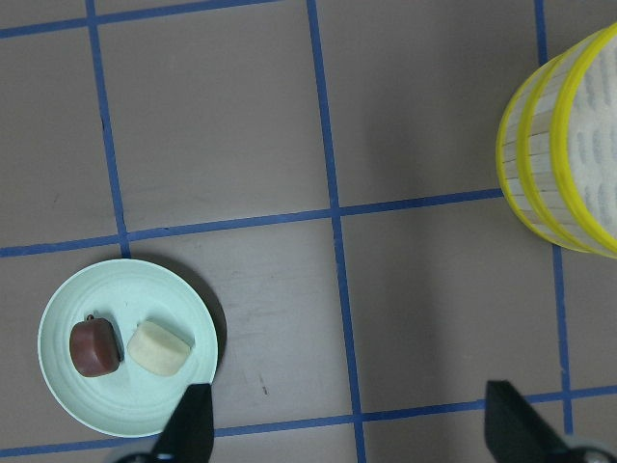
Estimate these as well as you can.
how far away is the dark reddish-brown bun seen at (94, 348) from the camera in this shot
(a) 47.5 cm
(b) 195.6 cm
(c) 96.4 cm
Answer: (a) 47.5 cm
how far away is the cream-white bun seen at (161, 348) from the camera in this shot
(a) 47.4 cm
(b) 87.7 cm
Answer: (a) 47.4 cm
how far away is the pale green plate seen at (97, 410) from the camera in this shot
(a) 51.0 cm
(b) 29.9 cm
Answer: (a) 51.0 cm
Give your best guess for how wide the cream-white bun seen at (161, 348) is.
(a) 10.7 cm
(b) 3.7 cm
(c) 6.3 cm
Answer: (c) 6.3 cm
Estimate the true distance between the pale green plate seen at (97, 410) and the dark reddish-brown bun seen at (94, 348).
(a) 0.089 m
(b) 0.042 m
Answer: (a) 0.089 m
